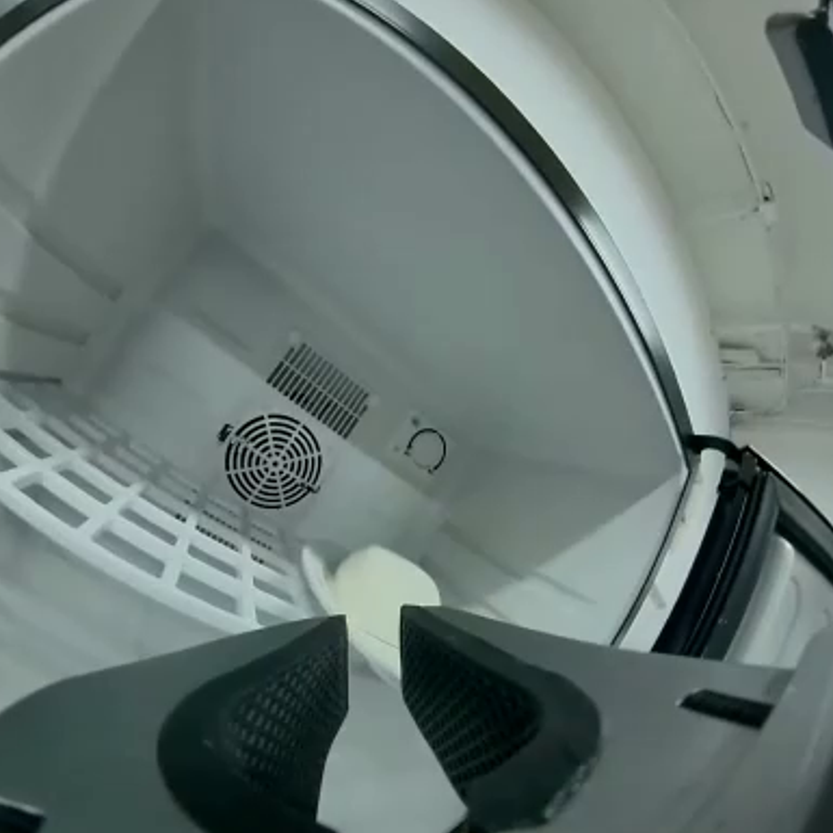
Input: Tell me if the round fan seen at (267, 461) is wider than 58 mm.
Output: yes
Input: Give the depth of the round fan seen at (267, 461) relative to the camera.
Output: 25.7 cm
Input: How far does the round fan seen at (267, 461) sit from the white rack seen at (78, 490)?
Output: 15.3 cm
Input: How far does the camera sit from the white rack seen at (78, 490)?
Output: 10.7 cm
